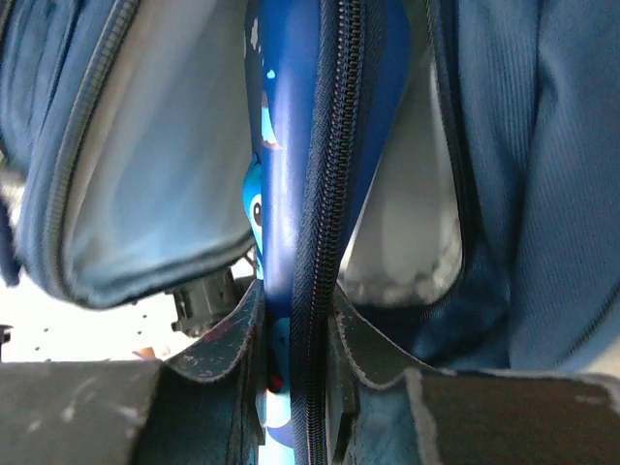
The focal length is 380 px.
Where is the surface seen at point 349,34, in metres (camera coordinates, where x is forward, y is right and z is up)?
(0.084, 0.009, 0.045)

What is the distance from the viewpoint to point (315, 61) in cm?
8.7

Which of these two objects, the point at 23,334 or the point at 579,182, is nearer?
the point at 579,182

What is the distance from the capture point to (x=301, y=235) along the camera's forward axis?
100mm

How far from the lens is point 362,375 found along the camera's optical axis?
6.5 cm

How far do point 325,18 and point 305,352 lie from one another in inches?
3.43

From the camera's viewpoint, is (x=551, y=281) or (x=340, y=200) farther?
(x=551, y=281)

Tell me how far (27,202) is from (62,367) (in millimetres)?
108

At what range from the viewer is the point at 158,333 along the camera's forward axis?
0.457 m

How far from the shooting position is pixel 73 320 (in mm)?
442

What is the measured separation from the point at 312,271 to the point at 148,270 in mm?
86

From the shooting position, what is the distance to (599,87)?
0.338 ft

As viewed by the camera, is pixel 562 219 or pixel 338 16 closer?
pixel 338 16

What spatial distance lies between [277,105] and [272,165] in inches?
0.59

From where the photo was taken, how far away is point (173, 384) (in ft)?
0.131

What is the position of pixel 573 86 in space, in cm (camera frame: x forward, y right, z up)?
(10.5, 7.4, 4.2)

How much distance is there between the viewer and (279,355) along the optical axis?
115 mm

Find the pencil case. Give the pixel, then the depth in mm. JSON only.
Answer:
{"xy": [281, 145], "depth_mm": 95}
